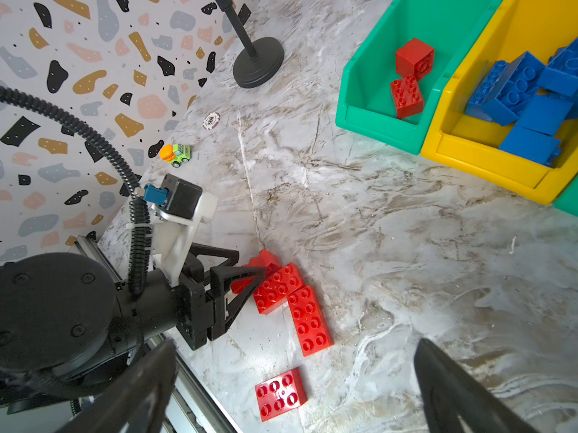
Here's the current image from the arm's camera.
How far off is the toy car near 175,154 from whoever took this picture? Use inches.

About 18.7 inches from the camera.

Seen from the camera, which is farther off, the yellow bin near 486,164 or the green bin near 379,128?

It's the green bin.

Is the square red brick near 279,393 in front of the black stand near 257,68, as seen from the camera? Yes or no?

Yes.

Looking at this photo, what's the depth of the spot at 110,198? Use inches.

The camera is 22.7 inches from the spot at 110,198.

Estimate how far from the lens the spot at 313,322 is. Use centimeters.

That's 26.8 centimeters.

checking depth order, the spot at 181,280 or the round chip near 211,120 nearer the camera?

The nearer one is the spot at 181,280.

